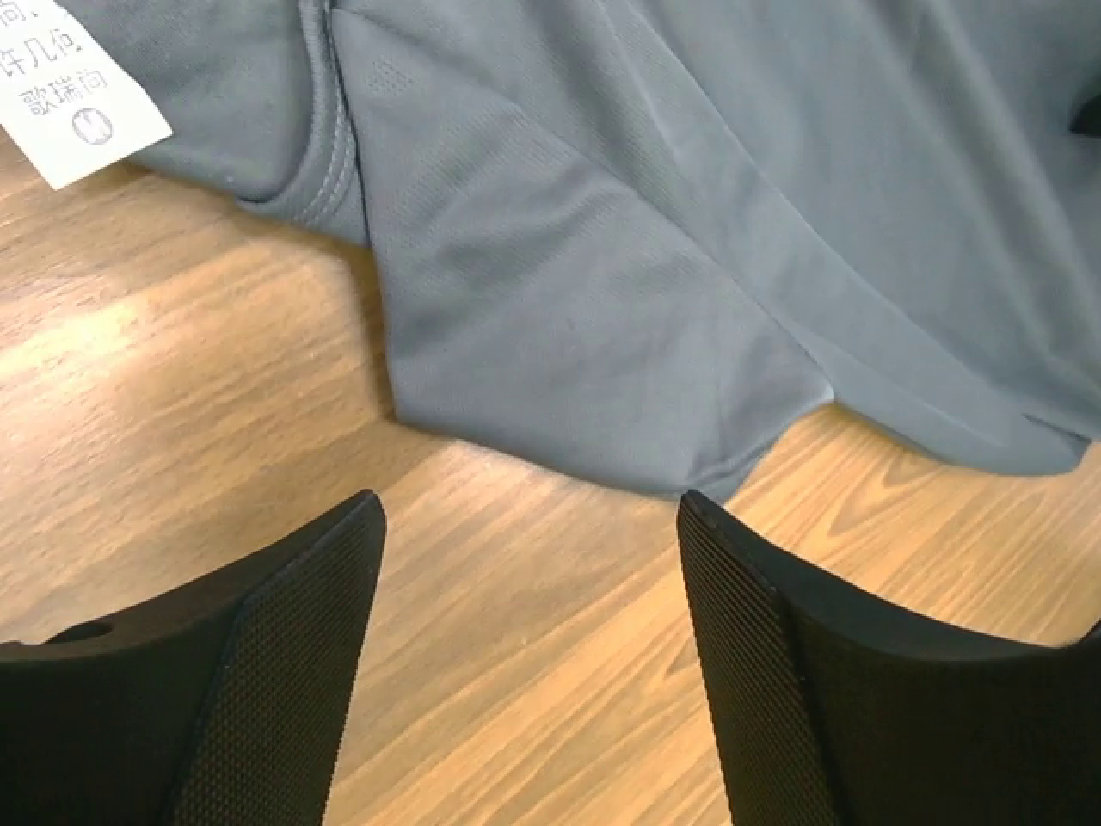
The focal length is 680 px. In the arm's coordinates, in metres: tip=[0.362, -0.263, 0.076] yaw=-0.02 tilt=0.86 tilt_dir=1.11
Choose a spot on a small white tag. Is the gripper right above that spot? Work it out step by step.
Small white tag: pixel (78, 116)
Spot straight below the gripper: (448, 464)
Error right in the picture ≈ -0.083 m
Error up in the picture ≈ 0.080 m
Picture right, in the arm's axes = (cos(yaw), sin(yaw)) = (cos(-0.02), sin(-0.02)) = (1.000, -0.020)
Picture up, in the arm's axes = (-sin(yaw), cos(yaw)) = (0.020, 1.000)
Move = error right × picture right + error up × picture up = -0.083 × (1.000, -0.020) + 0.080 × (0.020, 1.000) = (-0.081, 0.082) m
Goal = tip + move = (0.362, -0.263) + (-0.081, 0.082) = (0.281, -0.181) m
Distance to move = √((-0.081)² + 0.082²) = 0.115 m
Lined up (within 0.02 m)? 0.115 ≥ 0.02, so no
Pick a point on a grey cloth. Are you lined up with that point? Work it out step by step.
Grey cloth: pixel (675, 224)
Spot straight below the gripper: (448, 464)
Error right in the picture ≈ 0.074 m
Error up in the picture ≈ 0.072 m
Picture right, in the arm's axes = (cos(yaw), sin(yaw)) = (cos(-0.02), sin(-0.02)) = (1.000, -0.020)
Picture up, in the arm's axes = (-sin(yaw), cos(yaw)) = (0.020, 1.000)
Move = error right × picture right + error up × picture up = 0.074 × (1.000, -0.020) + 0.072 × (0.020, 1.000) = (0.075, 0.071) m
Goal = tip + move = (0.362, -0.263) + (0.075, 0.071) = (0.437, -0.192) m
Distance to move = √(0.075² + 0.071²) = 0.103 m
Lined up (within 0.02 m)? 0.103 ≥ 0.02, so no
